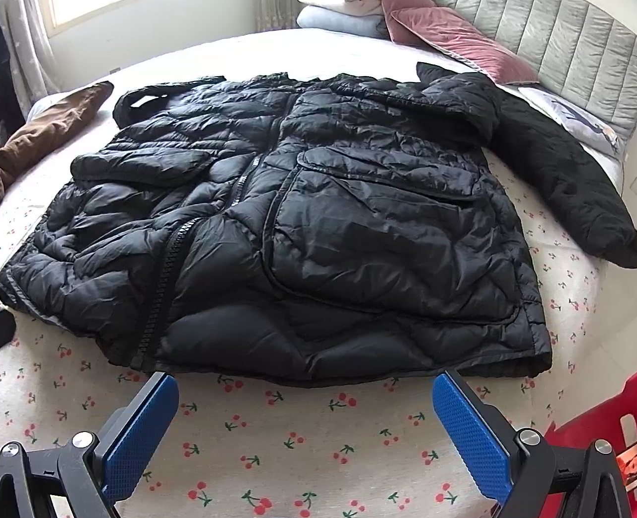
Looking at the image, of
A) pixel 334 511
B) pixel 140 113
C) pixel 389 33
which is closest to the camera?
pixel 334 511

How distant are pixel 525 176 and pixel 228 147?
0.46 m

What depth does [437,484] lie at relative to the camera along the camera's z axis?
0.16m

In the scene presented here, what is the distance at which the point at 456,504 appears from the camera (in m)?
0.15

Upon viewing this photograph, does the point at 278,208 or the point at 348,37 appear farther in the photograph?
the point at 348,37

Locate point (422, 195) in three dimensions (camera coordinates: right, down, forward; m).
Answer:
(0.094, -0.059, 0.263)

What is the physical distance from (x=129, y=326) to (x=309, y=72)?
0.80 metres

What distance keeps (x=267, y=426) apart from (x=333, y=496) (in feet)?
0.22

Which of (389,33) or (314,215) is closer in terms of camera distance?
(314,215)

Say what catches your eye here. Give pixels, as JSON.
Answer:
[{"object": "grey headboard", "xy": [554, 35]}]

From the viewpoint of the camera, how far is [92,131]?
1.758 ft

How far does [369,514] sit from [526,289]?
0.23 metres

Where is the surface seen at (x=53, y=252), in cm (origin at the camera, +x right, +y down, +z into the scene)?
(-24.8, -1.3, 20.7)

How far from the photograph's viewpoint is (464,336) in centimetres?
20.2

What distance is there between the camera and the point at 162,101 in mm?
482

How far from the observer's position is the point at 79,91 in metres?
0.62

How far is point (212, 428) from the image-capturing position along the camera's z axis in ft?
0.60

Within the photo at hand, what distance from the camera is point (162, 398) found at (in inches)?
3.63
